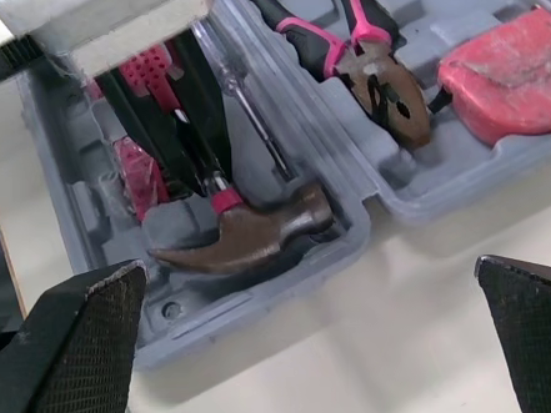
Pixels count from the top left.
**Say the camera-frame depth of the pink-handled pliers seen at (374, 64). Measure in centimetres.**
23.2 centimetres.

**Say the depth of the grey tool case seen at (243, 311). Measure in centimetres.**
18.7 centimetres.

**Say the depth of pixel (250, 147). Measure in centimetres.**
22.5 centimetres.

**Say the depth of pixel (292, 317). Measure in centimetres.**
20.1 centimetres.

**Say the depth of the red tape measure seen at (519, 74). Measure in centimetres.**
21.1 centimetres.

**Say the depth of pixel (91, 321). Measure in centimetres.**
7.2 centimetres.

